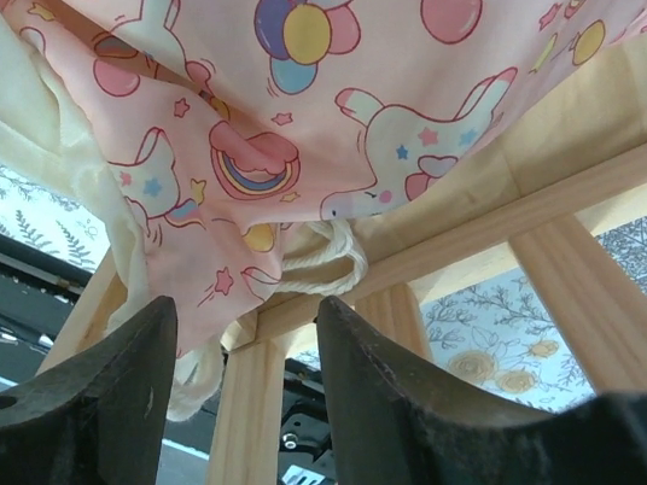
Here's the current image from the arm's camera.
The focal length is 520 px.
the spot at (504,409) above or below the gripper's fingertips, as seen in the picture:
below
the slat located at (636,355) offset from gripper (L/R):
4.4 in right
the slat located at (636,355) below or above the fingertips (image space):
below
